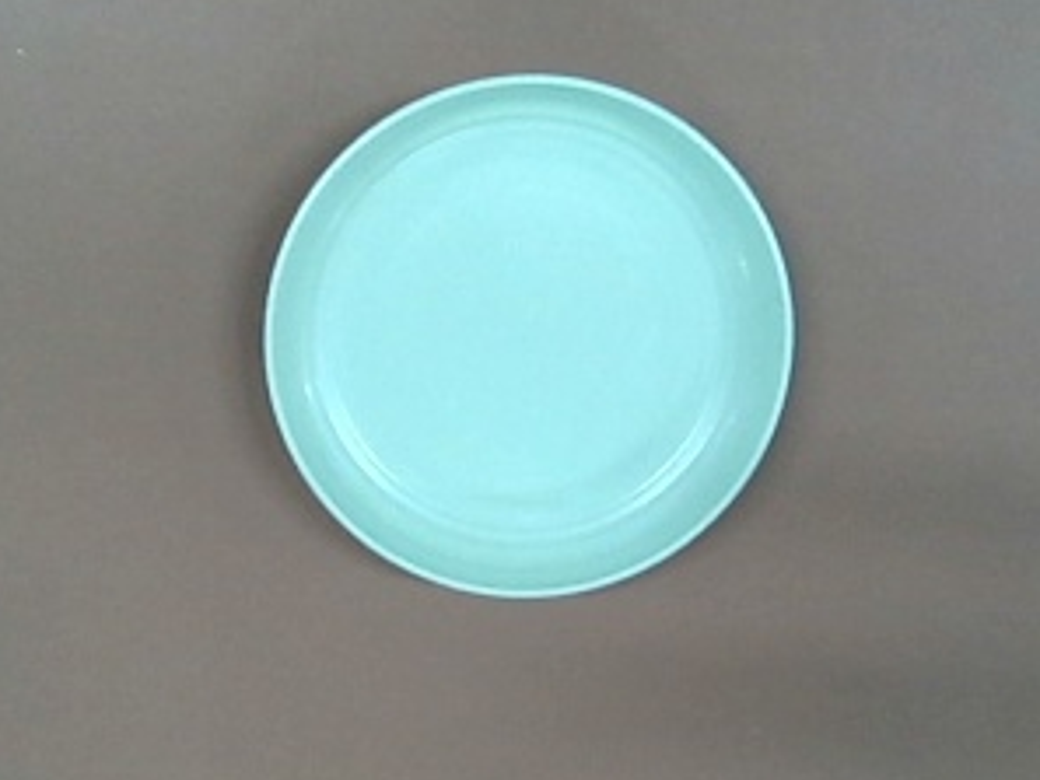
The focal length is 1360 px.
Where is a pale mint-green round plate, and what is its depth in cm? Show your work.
Pixel: (527, 306)
Edge pixels: (267, 337), (793, 337)
Apparent span = 793 − 267 = 526 px
Real span ≈ 19.7 cm
Distance = focal length × real span / apparent span = 1360 × 19.7 / 526 = 50.9 cm
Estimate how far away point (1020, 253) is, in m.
0.523
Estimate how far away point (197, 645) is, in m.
0.566
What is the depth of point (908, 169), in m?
0.516
